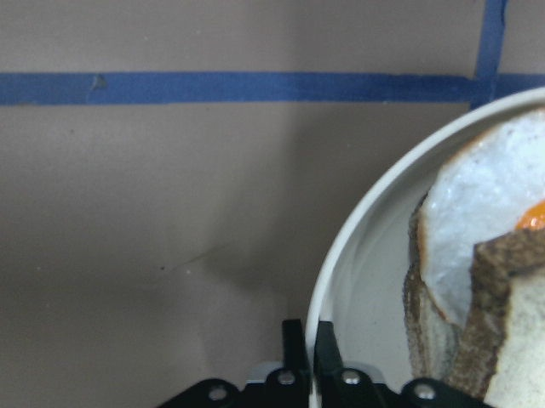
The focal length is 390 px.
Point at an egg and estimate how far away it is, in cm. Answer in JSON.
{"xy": [487, 191], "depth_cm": 14.7}
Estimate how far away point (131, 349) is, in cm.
16.1
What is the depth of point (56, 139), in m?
0.132
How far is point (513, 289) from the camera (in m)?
0.146
